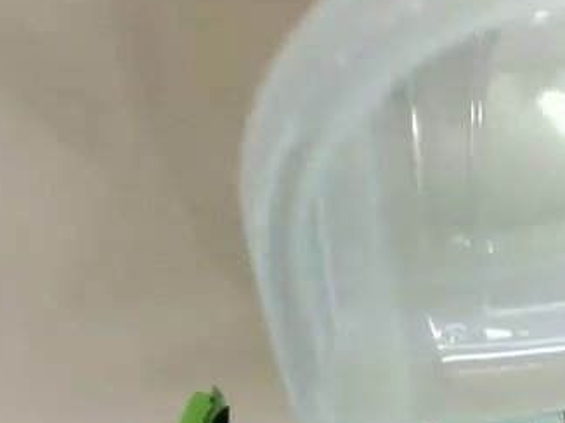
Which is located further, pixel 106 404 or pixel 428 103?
pixel 106 404

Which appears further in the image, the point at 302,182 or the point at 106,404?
the point at 106,404

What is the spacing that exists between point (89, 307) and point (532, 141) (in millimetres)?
168

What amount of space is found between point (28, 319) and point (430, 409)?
174 mm

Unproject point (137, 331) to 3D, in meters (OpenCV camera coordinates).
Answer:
(-0.057, 0.046, 0.238)

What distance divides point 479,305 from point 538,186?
5.5cm

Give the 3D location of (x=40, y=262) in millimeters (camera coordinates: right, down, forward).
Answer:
(-89, 17, 218)

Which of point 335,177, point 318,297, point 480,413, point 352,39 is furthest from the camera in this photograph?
point 480,413

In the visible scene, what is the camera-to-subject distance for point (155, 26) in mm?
164

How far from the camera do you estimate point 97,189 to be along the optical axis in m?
0.198

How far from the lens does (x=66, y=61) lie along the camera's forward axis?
0.171 meters

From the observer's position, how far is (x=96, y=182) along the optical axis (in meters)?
0.196

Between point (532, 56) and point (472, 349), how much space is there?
123mm

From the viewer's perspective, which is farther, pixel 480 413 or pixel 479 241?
pixel 480 413

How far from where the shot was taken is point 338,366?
240 mm

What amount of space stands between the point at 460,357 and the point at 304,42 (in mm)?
143

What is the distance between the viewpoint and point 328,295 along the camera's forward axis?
0.718 feet

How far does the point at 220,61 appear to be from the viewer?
0.170m

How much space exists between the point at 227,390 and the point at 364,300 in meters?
0.078

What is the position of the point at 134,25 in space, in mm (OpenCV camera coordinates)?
(-41, -51, 164)

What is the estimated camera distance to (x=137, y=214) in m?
0.203

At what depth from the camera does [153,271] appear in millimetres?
218

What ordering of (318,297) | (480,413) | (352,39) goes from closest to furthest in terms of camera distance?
(352,39)
(318,297)
(480,413)
